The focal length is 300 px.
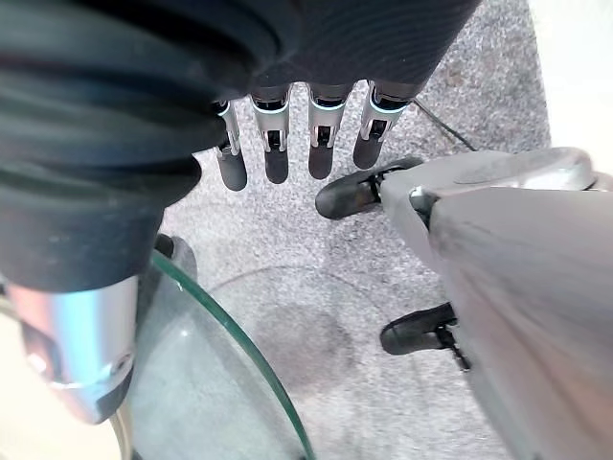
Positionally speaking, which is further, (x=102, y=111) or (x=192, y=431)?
(x=192, y=431)

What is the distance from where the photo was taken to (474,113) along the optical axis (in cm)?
51.8

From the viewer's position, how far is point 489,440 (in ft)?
2.148

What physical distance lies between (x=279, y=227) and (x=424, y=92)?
349mm

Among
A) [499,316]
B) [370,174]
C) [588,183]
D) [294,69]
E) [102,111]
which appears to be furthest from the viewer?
[370,174]

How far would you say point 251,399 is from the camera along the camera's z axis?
8.99 inches

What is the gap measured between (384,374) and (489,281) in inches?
23.09

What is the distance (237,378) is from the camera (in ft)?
0.740

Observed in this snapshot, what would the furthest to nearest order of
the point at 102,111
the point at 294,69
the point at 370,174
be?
1. the point at 370,174
2. the point at 294,69
3. the point at 102,111

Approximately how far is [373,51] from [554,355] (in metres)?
0.116

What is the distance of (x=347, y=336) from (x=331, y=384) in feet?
0.416

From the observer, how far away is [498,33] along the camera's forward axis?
49.0cm

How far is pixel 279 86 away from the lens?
0.323 ft

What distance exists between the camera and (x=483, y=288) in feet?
0.476

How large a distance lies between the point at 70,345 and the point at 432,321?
1.997 ft

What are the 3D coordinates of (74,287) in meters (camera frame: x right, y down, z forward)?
(-0.037, 0.007, 0.052)

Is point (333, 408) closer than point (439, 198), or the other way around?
point (439, 198)

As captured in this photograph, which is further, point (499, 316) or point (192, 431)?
point (192, 431)

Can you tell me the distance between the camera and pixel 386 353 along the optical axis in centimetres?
64.3

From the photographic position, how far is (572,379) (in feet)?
0.324

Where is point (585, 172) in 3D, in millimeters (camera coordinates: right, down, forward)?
(168, -41, 174)

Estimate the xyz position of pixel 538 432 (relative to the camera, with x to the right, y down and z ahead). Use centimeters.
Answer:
(9.4, 7.2, 11.6)

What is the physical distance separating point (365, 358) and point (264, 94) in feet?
2.093
